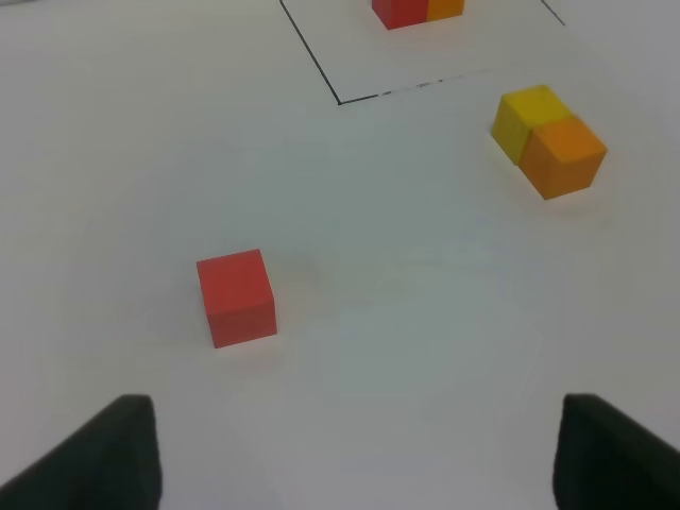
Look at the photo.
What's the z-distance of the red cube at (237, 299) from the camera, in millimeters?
approx. 379 millimeters

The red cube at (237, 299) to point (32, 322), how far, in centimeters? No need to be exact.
approx. 14 centimeters

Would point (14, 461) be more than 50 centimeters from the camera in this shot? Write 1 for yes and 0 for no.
0

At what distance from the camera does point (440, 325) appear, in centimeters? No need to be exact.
approx. 42 centimeters

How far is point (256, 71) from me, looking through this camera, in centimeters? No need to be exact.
approx. 57 centimeters

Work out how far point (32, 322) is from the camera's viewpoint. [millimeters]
approx. 411 millimeters

